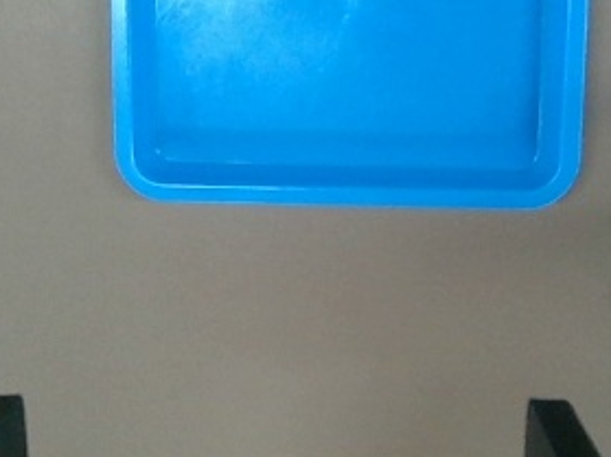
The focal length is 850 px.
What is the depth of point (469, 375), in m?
0.662
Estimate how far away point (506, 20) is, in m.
0.621
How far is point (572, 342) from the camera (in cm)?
65.4
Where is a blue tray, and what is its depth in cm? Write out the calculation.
Location: (349, 1)
Opposite edges: (112, 16), (585, 16)
Apparent size = 585 − 112 = 473 px
Actual size ≈ 33.6 cm
Distance = focal length × actual size ÷ apparent size = 850 × 33.6 ÷ 473 = 60.4 cm
